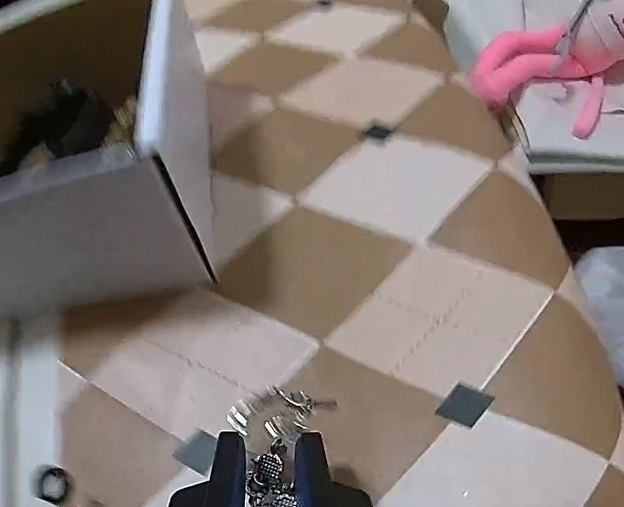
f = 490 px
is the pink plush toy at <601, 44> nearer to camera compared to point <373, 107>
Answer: No
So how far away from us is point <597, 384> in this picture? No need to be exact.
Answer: It's about 5 inches away.
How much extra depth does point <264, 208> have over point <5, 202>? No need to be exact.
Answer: Just about 3 inches.
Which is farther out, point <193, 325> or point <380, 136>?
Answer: That would be point <380, 136>.
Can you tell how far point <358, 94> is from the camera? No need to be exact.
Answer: About 9 inches from the camera.
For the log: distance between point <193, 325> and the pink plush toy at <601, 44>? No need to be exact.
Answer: I get 27 inches.
